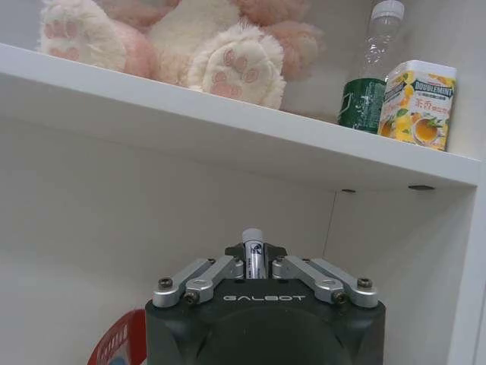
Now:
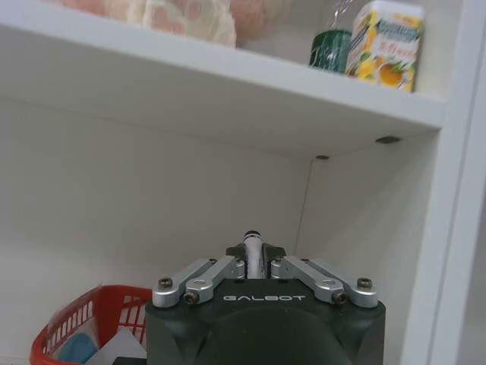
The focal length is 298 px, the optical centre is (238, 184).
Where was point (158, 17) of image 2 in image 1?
[218, 79]
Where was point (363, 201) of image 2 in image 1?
[394, 241]
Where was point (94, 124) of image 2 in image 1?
[130, 153]
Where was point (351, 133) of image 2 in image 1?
[385, 180]
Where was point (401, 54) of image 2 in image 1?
[436, 110]
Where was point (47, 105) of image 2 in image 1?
[88, 135]
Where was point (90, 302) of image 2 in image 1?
[125, 325]
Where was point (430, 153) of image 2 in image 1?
[466, 207]
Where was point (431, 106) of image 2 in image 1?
[468, 165]
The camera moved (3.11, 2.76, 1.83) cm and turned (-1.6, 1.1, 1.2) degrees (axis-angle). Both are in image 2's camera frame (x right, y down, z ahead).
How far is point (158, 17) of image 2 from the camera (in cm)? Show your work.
Same point in image 1: (218, 79)
Lens distortion: small
Corrected for the turn = (218, 79) rotated by (1.6, -1.1, -1.2) degrees = (210, 70)
Parallax in y = 70 − 17 = 53 px
Pixels from centre = 70 − 184 = -114 px
Depth = (focal length × move down − pixels from centre × move ahead) ÷ parallax = (298 × 2.76 − (-114) × 1.83) ÷ 53 = (822.48 − (-208.62)) ÷ 53 = 1031.1 ÷ 53 = 19.5 cm
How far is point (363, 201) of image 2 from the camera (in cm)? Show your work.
Same point in image 1: (394, 241)
Lens distortion: small
Corrected for the turn = (394, 241) rotated by (1.6, -1.1, -1.2) degrees = (387, 229)
Parallax in y = 229 − 201 = 28 px
Pixels from centre = 229 − 184 = 45 px
Depth = (focal length × move down − pixels from centre × move ahead) ÷ parallax = (298 × 2.76 − 45 × 1.83) ÷ 28 = (822.48 − 82.35) ÷ 28 = 740.13 ÷ 28 = 26.4 cm
